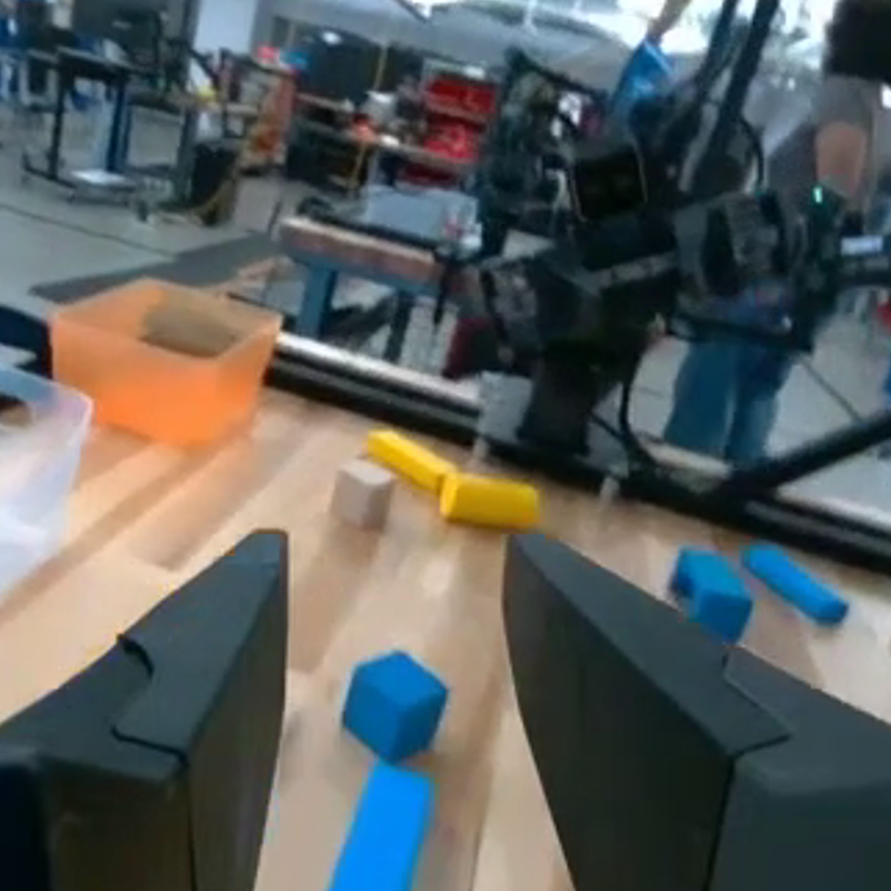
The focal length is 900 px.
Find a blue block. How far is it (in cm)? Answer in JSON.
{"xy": [383, 850], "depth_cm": 30.3}
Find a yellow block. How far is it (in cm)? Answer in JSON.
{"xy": [480, 499], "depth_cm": 60.5}
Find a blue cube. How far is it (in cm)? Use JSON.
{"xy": [706, 588], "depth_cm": 53.1}
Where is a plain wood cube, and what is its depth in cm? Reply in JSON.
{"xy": [363, 480], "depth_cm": 56.4}
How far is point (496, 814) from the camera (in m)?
0.354
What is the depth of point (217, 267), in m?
4.813
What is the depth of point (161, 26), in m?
4.743
